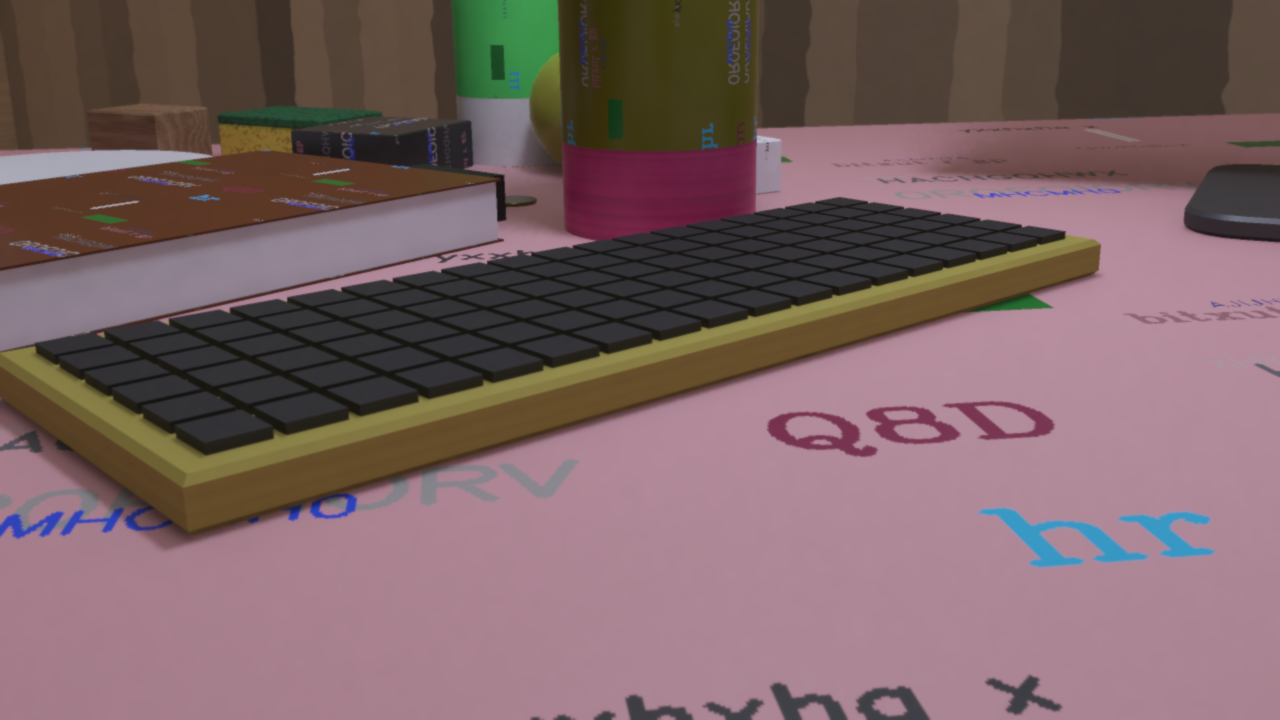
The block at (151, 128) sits 80.8 cm from the camera.
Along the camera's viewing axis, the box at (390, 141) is 73.1 cm out.
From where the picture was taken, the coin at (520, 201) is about 67.1 cm away.
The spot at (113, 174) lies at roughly 60.2 cm from the camera.
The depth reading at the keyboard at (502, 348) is 36.6 cm.
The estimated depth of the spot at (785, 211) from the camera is 55.0 cm.
